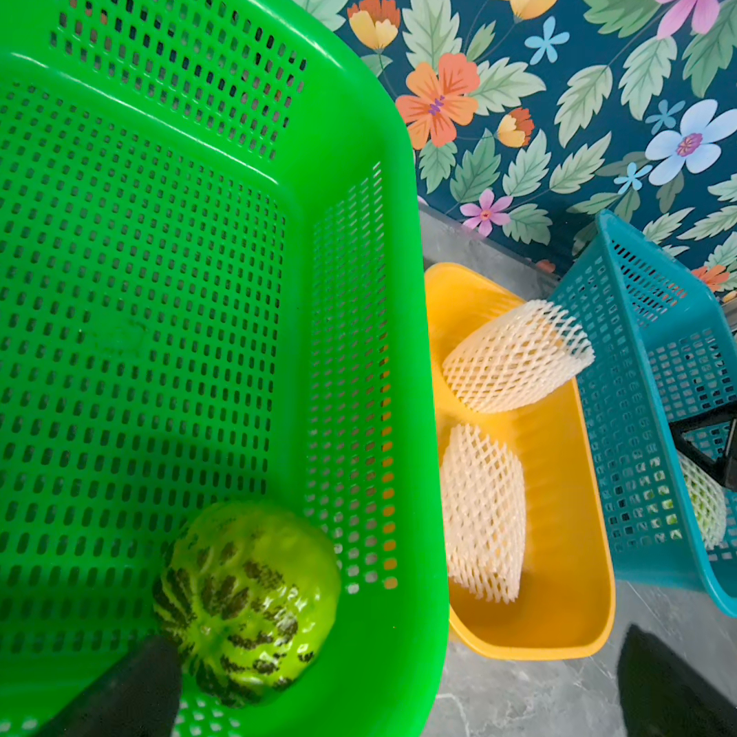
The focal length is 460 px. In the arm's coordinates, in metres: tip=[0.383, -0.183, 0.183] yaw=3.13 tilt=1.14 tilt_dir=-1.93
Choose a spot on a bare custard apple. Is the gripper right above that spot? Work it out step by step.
Bare custard apple: at (250, 603)
Spot straight below the gripper: (243, 676)
Error right in the image ≈ -0.004 m
Error up in the image ≈ 0.022 m
Image right, in the arm's axes = (cos(yaw), sin(yaw)) = (cos(3.13), sin(3.13)) = (-1.000, 0.012)
Image up, in the arm's axes = (-sin(yaw), cos(yaw)) = (-0.012, -1.000)
Move = error right × image right + error up × image up = -0.004 × (-1.000, 0.012) + 0.022 × (-0.012, -1.000) = (0.004, -0.022) m
Target = tip + move = (0.383, -0.183) + (0.004, -0.022) = (0.387, -0.205) m
Length of the move = √(0.004² + (-0.022)²) = 0.022 m
Lined up (within 0.02 m)? 0.022 ≥ 0.02, so no
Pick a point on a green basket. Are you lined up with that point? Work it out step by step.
Green basket: at (71, 281)
Spot straight below the gripper: (243, 676)
Error right in the image ≈ -0.102 m
Error up in the image ≈ 0.166 m
Image right, in the arm's axes = (cos(yaw), sin(yaw)) = (cos(3.13), sin(3.13)) = (-1.000, 0.012)
Image up, in the arm's axes = (-sin(yaw), cos(yaw)) = (-0.012, -1.000)
Move = error right × image right + error up × image up = -0.102 × (-1.000, 0.012) + 0.166 × (-0.012, -1.000) = (0.100, -0.167) m
Target = tip + move = (0.383, -0.183) + (0.100, -0.167) = (0.483, -0.350) m
Length of the move = √(0.100² + (-0.167)²) = 0.195 m
Lined up (within 0.02 m)? 0.195 ≥ 0.02, so no
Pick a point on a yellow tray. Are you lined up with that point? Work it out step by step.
Yellow tray: at (556, 616)
Spot straight below the gripper: (243, 676)
Error right in the image ≈ 0.220 m
Error up in the image ≈ 0.039 m
Image right, in the arm's axes = (cos(yaw), sin(yaw)) = (cos(3.13), sin(3.13)) = (-1.000, 0.012)
Image up, in the arm's axes = (-sin(yaw), cos(yaw)) = (-0.012, -1.000)
Move = error right × image right + error up × image up = 0.220 × (-1.000, 0.012) + 0.039 × (-0.012, -1.000) = (-0.220, -0.036) m
Target = tip + move = (0.383, -0.183) + (-0.220, -0.036) = (0.163, -0.219) m
Length of the move = √((-0.220)² + (-0.036)²) = 0.223 m
Lined up (within 0.02 m)? 0.223 ≥ 0.02, so no
